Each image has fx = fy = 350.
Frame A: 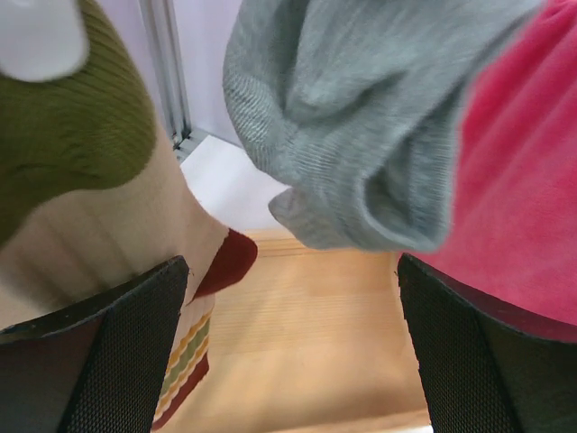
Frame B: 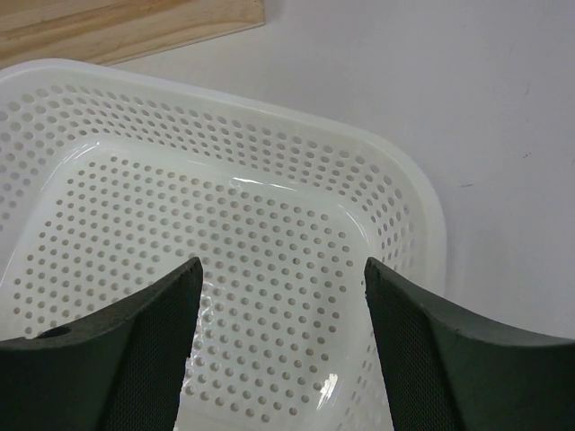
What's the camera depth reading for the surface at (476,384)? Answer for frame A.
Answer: ~0.084 meters
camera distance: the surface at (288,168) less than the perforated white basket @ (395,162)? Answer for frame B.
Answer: Nope
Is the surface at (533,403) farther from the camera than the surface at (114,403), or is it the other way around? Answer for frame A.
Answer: The surface at (114,403)
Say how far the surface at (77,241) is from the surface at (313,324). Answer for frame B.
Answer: ~0.213 meters
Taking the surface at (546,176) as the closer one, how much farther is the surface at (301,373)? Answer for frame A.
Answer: ~0.162 meters
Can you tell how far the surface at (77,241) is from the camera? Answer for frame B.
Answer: ~0.302 meters
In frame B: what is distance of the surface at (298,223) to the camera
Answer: ~0.296 meters
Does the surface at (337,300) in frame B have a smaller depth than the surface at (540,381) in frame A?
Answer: Nope
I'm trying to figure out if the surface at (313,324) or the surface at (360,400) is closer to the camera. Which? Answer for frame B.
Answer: The surface at (360,400)
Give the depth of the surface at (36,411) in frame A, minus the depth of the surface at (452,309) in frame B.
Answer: -0.025 meters
